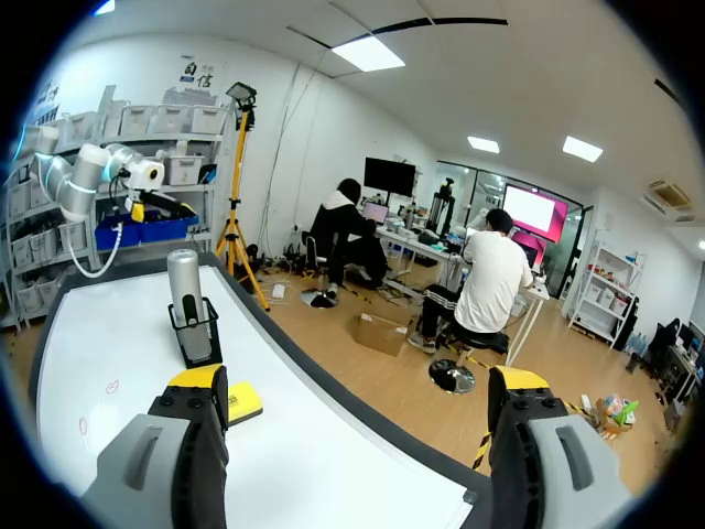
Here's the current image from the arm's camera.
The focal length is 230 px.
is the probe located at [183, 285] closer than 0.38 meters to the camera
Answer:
yep
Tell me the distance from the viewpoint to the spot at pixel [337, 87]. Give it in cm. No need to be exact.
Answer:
260 centimeters
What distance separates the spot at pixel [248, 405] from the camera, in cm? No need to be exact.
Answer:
25 centimeters
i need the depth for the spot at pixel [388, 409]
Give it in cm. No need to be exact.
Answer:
115 centimeters
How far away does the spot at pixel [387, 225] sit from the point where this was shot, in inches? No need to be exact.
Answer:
89 inches
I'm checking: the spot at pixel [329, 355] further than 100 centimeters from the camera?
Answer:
yep
